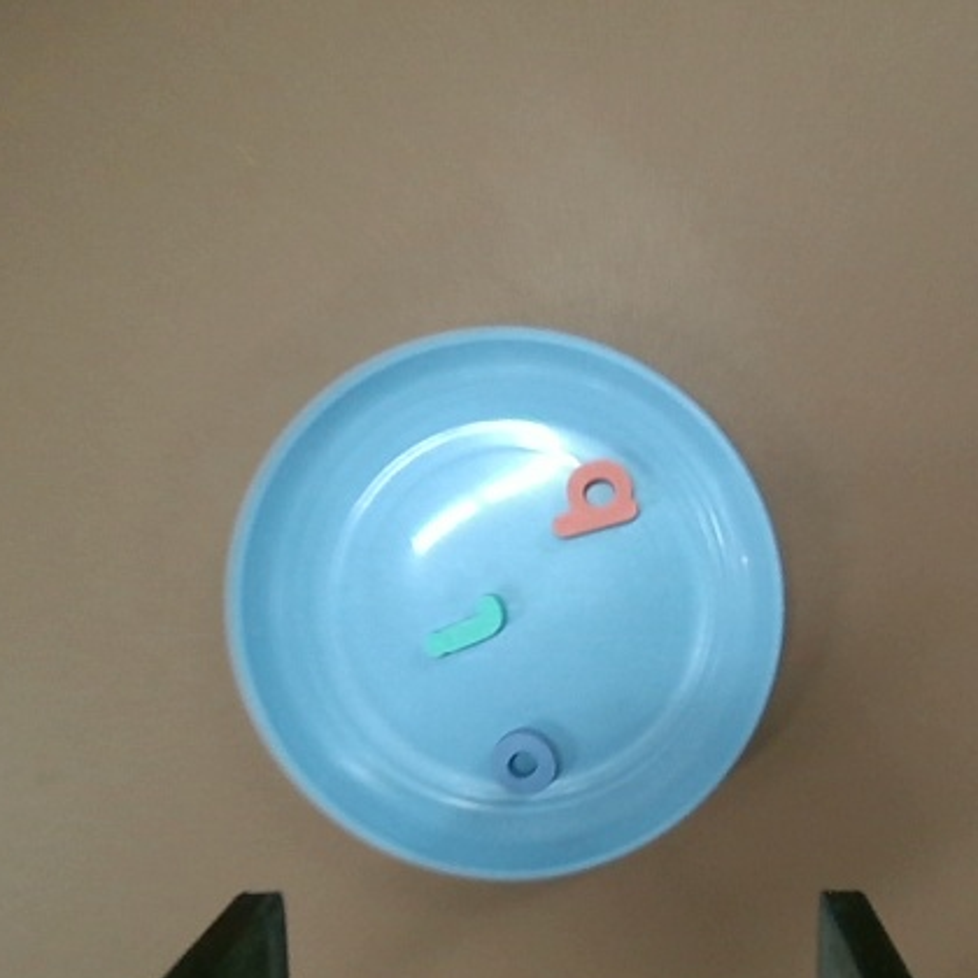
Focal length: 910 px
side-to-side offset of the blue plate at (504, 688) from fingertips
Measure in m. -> 0.031 m to the left
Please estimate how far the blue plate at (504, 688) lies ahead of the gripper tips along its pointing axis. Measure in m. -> approximately 0.179 m
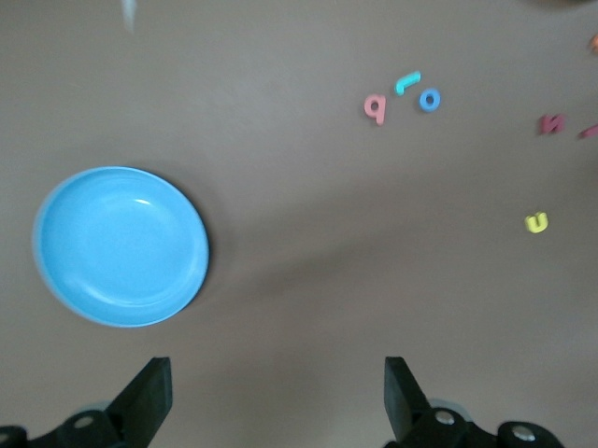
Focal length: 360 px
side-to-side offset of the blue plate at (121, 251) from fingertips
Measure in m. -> 0.212 m to the left
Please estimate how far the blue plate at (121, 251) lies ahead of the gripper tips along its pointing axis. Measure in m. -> approximately 0.281 m
